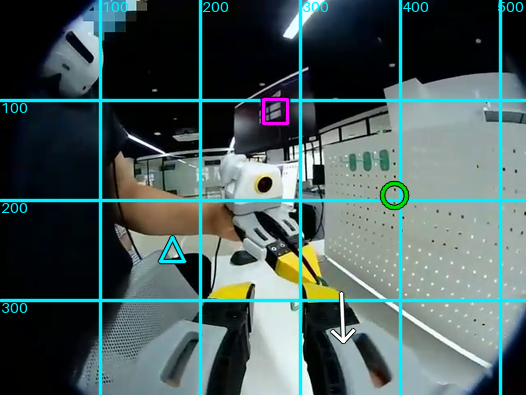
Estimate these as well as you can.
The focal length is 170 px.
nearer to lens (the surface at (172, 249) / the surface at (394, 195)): The surface at (394, 195)
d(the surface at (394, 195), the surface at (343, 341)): 13 in
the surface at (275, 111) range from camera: 29 in
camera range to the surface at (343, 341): 2 in
